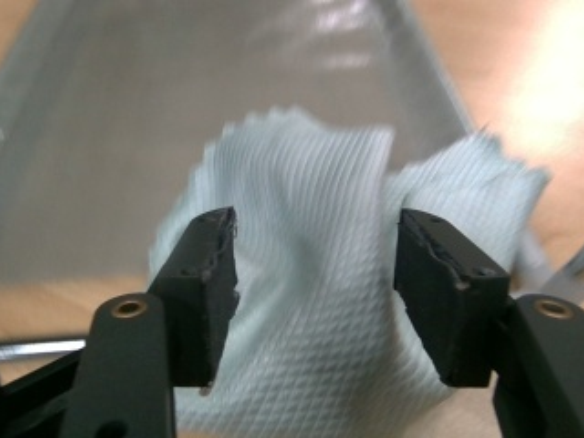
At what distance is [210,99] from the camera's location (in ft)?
0.739

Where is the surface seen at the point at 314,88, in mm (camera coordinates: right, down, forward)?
(13, -74, 225)

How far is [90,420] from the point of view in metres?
0.046

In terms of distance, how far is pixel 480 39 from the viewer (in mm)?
243

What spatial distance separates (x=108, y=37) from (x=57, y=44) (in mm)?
37

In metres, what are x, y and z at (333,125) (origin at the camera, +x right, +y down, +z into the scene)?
(0.021, -0.049, 0.207)

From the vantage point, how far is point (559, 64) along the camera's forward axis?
0.733 ft

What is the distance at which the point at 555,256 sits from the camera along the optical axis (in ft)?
0.512

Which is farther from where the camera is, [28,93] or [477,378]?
[28,93]

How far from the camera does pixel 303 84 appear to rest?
228 millimetres

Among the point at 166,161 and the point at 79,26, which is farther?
the point at 79,26

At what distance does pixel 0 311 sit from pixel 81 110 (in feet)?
0.406

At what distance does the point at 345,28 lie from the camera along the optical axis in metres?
0.259

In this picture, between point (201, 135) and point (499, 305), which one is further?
point (201, 135)

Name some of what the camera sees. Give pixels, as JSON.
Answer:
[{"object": "crumpled pale blue-green cloth", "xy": [312, 227]}]

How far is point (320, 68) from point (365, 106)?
0.143ft

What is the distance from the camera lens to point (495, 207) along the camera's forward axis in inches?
5.13

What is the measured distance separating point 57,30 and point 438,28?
0.267 metres
